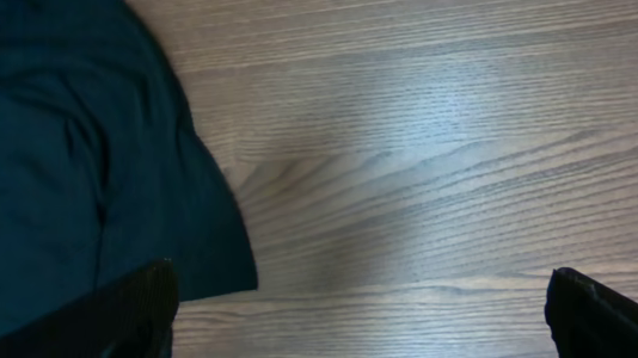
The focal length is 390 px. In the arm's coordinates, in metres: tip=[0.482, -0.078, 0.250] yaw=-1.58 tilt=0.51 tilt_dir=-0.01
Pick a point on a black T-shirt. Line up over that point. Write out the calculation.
Black T-shirt: at (108, 198)
Spot straight below the gripper: (363, 196)
Offset right in the picture ≈ -0.222 m
Offset up in the picture ≈ -0.003 m
Picture right, in the arm's axes = (cos(yaw), sin(yaw)) = (cos(-1.58), sin(-1.58)) = (-0.009, -1.000)
Picture up, in the arm's axes = (-sin(yaw), cos(yaw)) = (1.000, -0.009)
Move = offset right × picture right + offset up × picture up = -0.222 × (-0.009, -1.000) + (-0.003) × (1.000, -0.009) = (-0.001, 0.222) m
Goal = tip + move = (0.482, -0.078) + (-0.001, 0.222) = (0.481, 0.144) m
Distance to move = √((-0.001)² + 0.222²) = 0.222 m
Lined up to begin with (within 0.02 m)? 0.222 ≥ 0.02, so no
